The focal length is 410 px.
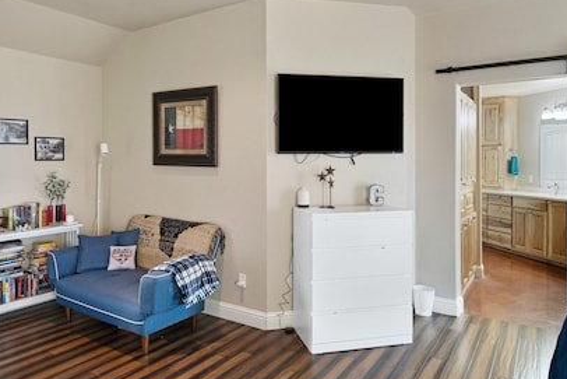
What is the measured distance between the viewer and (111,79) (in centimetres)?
433

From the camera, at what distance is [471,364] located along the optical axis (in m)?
2.96

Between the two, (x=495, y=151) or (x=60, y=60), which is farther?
(x=495, y=151)

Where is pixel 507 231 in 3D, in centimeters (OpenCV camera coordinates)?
(321, 58, 603)

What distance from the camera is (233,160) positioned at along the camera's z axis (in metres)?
3.52

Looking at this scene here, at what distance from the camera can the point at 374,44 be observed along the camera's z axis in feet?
11.6

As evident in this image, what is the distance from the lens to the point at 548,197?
5.37m

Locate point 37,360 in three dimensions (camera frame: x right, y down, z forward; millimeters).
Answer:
(-1735, 1186, 2894)

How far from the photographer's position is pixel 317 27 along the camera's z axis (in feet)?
11.1

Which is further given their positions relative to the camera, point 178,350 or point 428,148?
point 428,148

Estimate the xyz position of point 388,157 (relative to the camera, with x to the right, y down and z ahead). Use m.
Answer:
(0.94, -0.30, 3.66)

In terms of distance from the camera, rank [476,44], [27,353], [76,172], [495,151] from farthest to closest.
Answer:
[495,151] → [76,172] → [476,44] → [27,353]

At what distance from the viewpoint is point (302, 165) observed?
3.45 meters

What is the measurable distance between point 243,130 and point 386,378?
2.10 meters

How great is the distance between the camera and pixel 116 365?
112 inches

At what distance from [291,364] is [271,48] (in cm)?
240

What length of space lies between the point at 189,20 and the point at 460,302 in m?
3.61

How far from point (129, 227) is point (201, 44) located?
196 centimetres

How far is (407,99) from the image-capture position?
373 centimetres

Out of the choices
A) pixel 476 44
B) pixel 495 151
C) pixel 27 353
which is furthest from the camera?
pixel 495 151

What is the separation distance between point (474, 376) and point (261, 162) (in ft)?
6.87

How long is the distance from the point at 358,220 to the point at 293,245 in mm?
647
